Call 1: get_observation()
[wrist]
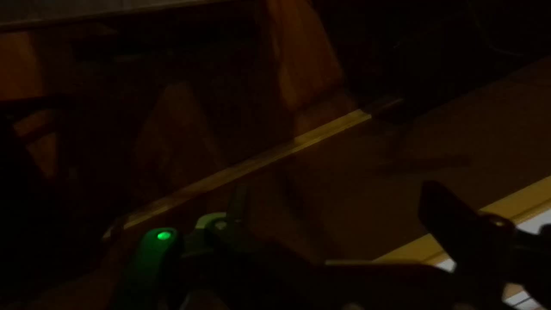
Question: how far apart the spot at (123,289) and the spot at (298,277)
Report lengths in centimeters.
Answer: 5

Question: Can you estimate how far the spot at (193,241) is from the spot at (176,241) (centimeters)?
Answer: 1

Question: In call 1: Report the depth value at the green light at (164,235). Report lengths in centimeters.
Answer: 11

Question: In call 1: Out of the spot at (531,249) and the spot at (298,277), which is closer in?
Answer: spot at (298,277)

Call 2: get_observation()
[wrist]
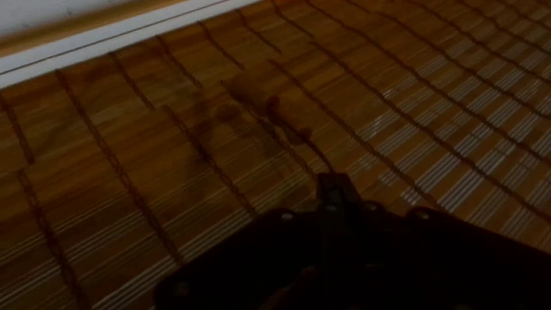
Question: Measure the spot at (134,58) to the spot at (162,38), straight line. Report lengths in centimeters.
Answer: 5

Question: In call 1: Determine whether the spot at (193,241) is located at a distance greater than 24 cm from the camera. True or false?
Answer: False.

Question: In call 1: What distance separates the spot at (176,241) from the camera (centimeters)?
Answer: 11

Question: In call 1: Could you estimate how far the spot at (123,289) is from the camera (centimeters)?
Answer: 8

